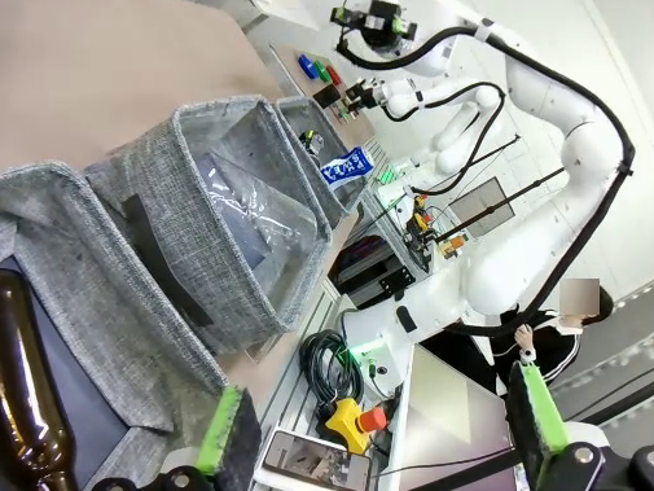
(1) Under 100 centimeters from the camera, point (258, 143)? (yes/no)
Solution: yes
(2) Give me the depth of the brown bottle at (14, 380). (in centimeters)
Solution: 21.0 centimeters
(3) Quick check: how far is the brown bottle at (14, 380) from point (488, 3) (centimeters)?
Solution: 345.8 centimeters
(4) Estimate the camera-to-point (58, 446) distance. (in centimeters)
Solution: 21.2 centimeters
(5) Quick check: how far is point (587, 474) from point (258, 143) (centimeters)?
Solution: 59.8 centimeters
